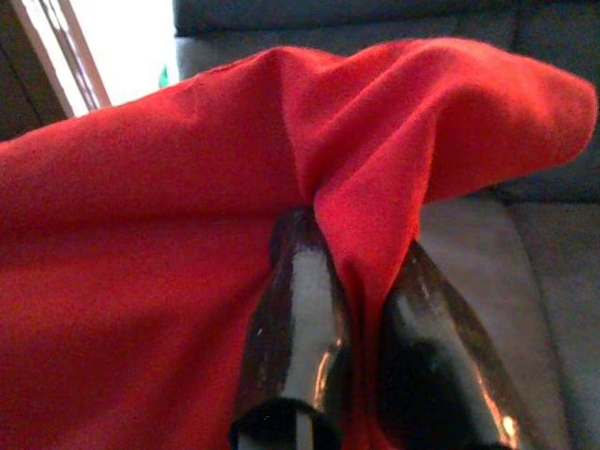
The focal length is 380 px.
(1) From this vantage point, how far off is the spot at pixel (204, 436), in centimetres? Digits only.
Solution: 8.1
(2) From this vantage point, how far off is the spot at pixel (506, 280), in centimetres? Digits only.
Solution: 50.7
(3) From this vantage point, how far off is the spot at pixel (383, 50), in centimetres? Digits only.
Solution: 7.5
(4) From this vantage point, how far off is the spot at pixel (222, 280), in centimetres? Digits only.
Solution: 9.6
(5) From this vantage point, how far off is the spot at pixel (237, 228), in centimetres? Digits only.
Solution: 10.2
(6) From this vantage point, how far off is the spot at pixel (189, 270), in centimetres? Digits only.
Solution: 9.7
(7) What's the camera's distance to the spot at pixel (211, 298), in centimetres? Digits only.
Solution: 9.3
